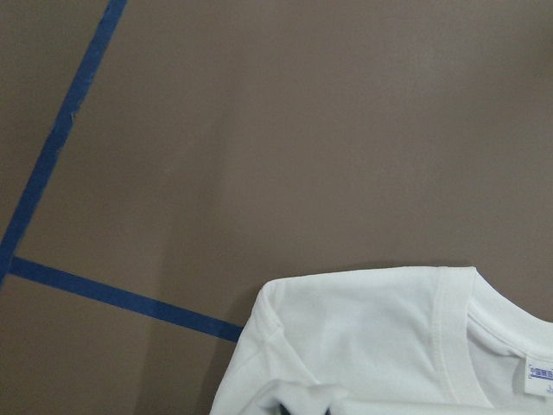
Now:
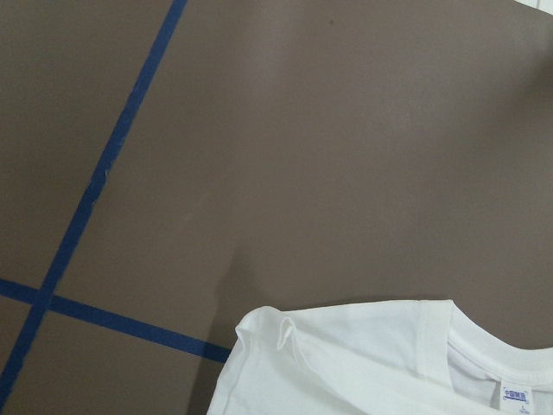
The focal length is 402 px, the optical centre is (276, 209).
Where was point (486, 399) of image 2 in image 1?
[508, 377]
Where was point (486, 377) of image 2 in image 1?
[509, 353]
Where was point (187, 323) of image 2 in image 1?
[170, 290]
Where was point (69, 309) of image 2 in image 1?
[33, 274]
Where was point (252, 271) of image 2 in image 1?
[246, 231]
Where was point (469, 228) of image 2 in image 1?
[497, 185]
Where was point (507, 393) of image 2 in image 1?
[533, 371]
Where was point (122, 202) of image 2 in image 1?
[92, 150]
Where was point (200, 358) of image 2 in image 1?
[186, 329]
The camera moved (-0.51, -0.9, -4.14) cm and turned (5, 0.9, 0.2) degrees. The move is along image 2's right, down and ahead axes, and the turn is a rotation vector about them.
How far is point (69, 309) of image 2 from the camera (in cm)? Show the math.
Same point in image 1: (33, 274)
Lens distortion: small
Without the rotation = (33, 274) rotated by (-5, -0.9, -0.2) degrees = (20, 312)
Disparity in x = 20 - 69 = -49 px
Pixels from centre = 20 - 276 = -256 px
Depth = (focal length * move right - pixels from centre * move ahead) / disparity = (402 * (-0.51) - (-256) * (-4.14)) / (-49) = (-205.02 - 1059.84) / (-49) = -1264.86 / (-49) = 25.8 cm
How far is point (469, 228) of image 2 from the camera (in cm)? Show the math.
Same point in image 1: (497, 185)
Lens distortion: small
Without the rotation = (497, 185) rotated by (-5, -0.9, -0.2) degrees = (489, 219)
Disparity in x = 489 - 469 = 20 px
Pixels from centre = 489 - 276 = 213 px
Depth = (focal length * move right - pixels from centre * move ahead) / disparity = (402 * (-0.51) - 213 * (-4.14)) / 20 = (-205.02 - (-881.82)) / 20 = 676.8 / 20 = 33.8 cm
